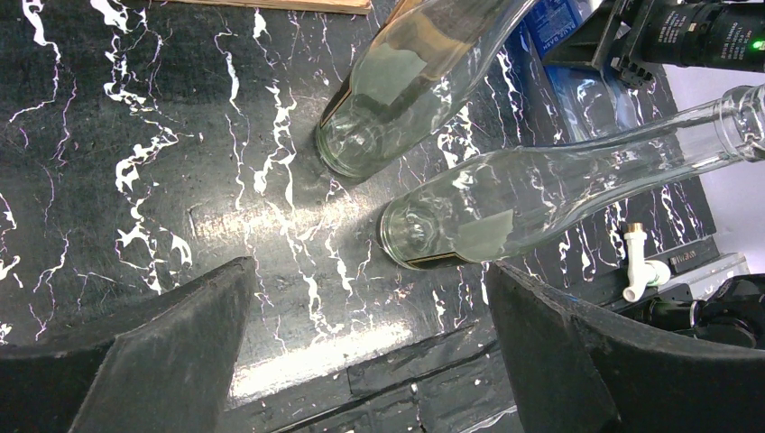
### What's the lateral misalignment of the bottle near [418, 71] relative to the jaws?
Right 2.9 centimeters.

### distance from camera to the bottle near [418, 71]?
Approximately 24.8 centimeters.

